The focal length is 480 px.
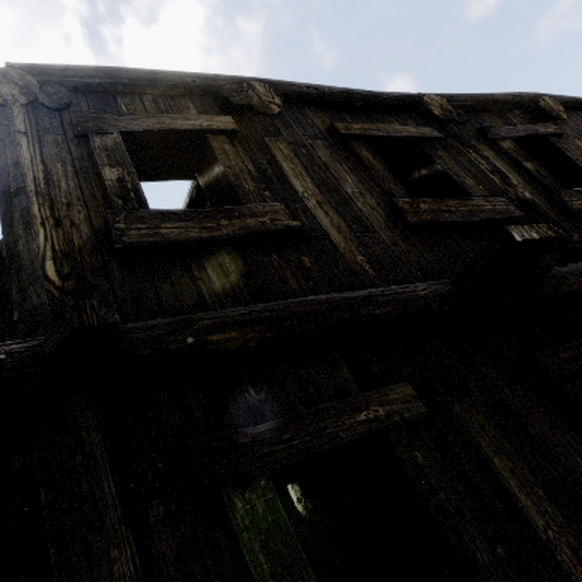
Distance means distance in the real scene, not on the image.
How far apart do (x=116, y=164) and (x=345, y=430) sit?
2343 mm

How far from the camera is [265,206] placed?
3.52 m

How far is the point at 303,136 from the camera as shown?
4592mm

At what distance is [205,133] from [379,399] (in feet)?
8.44

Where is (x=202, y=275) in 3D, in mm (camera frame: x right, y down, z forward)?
(-551, -87, 2908)

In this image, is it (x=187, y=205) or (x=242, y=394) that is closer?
(x=242, y=394)

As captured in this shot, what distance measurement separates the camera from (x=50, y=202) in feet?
9.33

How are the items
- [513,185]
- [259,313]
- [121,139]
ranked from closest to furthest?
[259,313] < [121,139] < [513,185]

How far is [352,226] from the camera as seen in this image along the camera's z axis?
12.6 feet

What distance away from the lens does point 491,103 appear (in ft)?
21.4

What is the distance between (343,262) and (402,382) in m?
1.05

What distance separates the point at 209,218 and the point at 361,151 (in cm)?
205

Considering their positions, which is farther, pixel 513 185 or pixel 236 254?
pixel 513 185

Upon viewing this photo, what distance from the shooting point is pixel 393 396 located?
8.71 ft

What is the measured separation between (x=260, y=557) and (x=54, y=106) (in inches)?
135

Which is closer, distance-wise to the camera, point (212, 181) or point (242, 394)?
point (242, 394)

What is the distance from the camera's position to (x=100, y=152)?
3.34 metres

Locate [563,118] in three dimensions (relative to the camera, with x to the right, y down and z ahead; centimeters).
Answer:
(349, -222, 697)

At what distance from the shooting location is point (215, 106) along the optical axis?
4.42 m

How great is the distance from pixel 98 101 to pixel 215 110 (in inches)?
39.8

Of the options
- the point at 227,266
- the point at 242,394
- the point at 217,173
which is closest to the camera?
the point at 242,394

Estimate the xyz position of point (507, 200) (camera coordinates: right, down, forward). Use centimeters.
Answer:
(197, -81, 483)

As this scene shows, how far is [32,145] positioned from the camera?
10.4 feet
